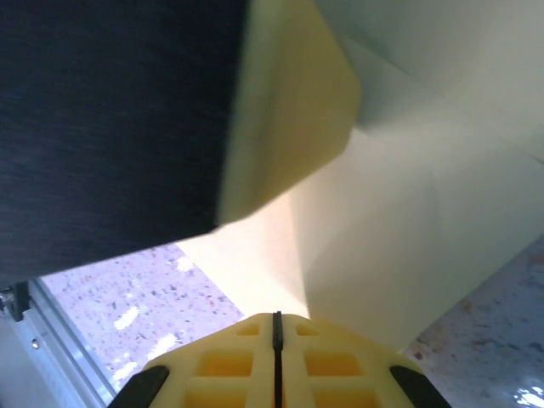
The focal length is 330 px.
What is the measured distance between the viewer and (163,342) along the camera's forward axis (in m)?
0.166

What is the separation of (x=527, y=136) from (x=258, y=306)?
0.091 meters

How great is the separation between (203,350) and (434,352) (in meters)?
0.057

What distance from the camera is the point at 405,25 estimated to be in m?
0.070

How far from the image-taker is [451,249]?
75 mm

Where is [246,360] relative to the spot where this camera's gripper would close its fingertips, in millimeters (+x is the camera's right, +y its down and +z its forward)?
(-7, -2, -23)

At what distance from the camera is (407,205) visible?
7.9cm

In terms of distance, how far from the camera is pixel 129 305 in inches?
7.08

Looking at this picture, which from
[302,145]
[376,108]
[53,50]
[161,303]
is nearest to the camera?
[53,50]

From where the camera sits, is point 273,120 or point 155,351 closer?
point 273,120

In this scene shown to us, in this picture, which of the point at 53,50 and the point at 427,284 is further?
the point at 427,284

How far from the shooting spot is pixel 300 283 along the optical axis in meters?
0.104

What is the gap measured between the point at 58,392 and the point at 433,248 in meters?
0.370

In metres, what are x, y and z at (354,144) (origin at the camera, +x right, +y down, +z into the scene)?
(0.020, -0.016, 0.083)

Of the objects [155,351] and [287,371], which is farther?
[155,351]

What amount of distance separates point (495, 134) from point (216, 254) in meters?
0.095

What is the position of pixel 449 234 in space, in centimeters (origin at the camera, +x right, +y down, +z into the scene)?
(4.0, 0.6, 7.5)

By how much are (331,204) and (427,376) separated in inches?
2.00

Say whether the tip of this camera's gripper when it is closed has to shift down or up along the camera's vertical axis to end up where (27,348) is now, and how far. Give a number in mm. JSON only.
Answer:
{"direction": "down", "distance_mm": 108}

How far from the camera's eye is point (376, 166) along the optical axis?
8.1 cm

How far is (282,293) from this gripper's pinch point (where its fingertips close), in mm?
18

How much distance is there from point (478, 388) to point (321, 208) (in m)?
0.057

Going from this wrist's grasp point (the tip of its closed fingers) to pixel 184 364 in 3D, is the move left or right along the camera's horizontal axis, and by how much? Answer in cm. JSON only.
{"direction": "left", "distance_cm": 1.9}

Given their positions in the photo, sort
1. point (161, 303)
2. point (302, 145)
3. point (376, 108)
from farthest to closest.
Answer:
point (161, 303), point (376, 108), point (302, 145)

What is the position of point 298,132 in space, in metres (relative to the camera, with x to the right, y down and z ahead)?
(0.004, -0.012, 0.053)

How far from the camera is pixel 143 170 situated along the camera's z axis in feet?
0.136

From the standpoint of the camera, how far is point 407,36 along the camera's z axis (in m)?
0.071
